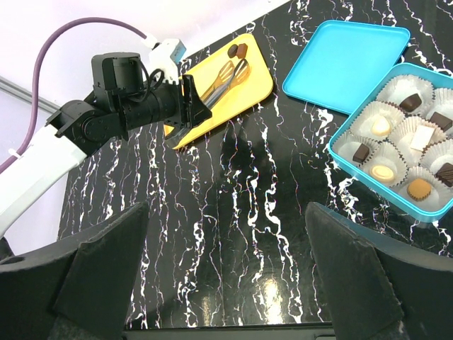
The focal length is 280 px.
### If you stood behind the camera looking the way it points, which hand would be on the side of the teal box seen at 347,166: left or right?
right

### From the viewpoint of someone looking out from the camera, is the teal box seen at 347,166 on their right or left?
right

